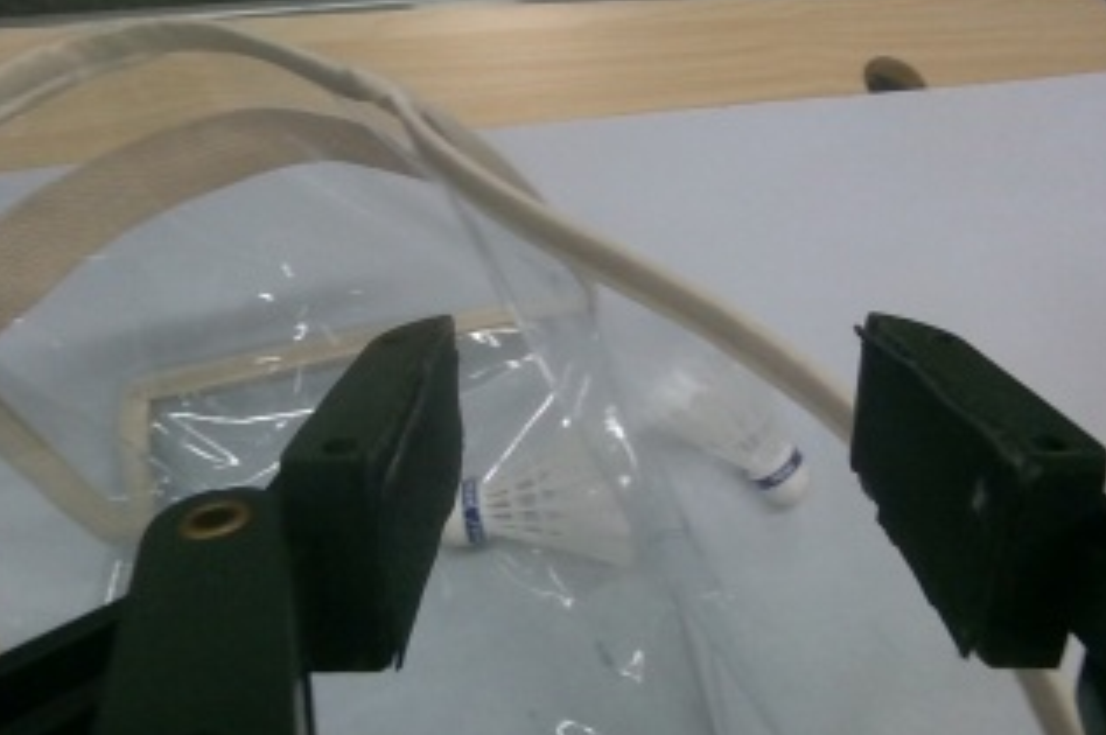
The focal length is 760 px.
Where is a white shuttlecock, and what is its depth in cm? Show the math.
Pixel: (544, 505)
Endpoints: (537, 543), (548, 442)
Size in pixels = √((548 - 537)² + (543 - 442)²) = 102 px
Actual size ≈ 4.4 cm
Distance from the camera = focal length × actual size / size in pixels = 760 × 4.4 / 102 = 32.8 cm
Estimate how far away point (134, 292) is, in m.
0.327
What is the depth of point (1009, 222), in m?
0.463
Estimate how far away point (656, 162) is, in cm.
41.7
